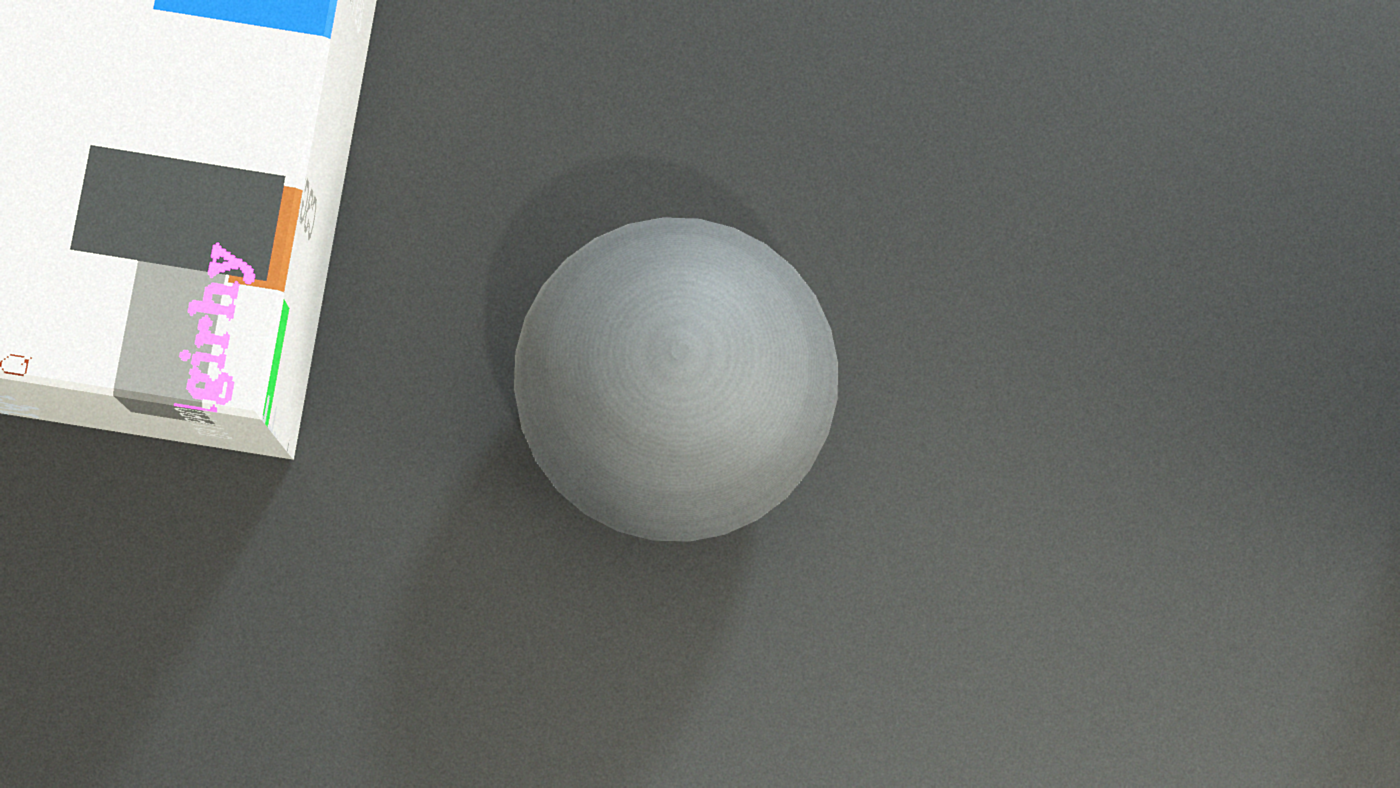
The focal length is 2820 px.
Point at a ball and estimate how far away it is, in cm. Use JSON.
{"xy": [675, 379], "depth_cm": 32.6}
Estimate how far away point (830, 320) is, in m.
0.37
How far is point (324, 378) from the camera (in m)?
0.36
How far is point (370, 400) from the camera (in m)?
0.36
